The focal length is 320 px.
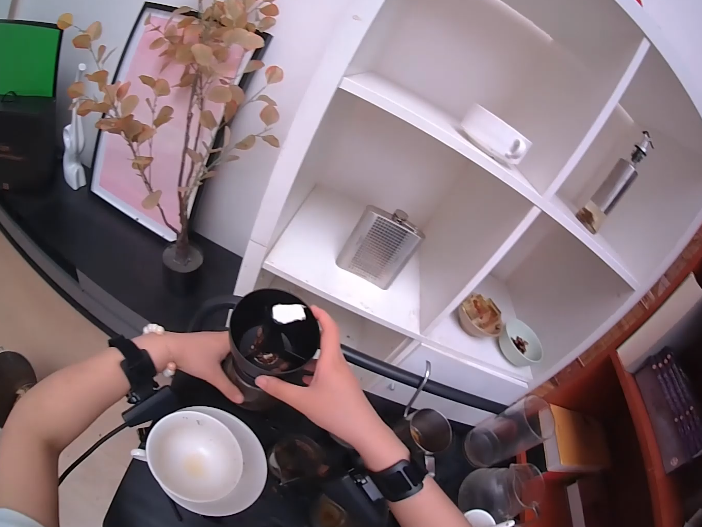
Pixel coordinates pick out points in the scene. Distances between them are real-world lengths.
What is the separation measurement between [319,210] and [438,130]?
1.598 feet

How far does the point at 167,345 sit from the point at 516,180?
50.0 centimetres

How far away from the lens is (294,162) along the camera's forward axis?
1.488ft

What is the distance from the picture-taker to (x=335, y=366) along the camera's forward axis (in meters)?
0.28

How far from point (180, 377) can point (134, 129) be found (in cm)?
52.6

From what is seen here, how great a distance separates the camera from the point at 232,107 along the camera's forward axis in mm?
610

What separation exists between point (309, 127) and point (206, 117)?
0.38 meters

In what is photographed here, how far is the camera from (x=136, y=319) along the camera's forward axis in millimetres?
739

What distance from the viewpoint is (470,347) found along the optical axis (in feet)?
2.19

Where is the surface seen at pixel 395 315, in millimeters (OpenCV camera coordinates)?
(88, 106, 629)

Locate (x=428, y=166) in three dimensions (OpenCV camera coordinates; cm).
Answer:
(21.5, -26.9, 83.5)

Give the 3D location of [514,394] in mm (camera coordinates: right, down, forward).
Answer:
(406, 335, 676)

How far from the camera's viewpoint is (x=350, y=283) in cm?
64.4

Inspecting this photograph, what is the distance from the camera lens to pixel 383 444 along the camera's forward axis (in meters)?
0.24

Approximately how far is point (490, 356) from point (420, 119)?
559mm

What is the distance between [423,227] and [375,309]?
0.37 m

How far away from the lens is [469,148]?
15.65 inches

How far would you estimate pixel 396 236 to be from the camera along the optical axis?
600 mm
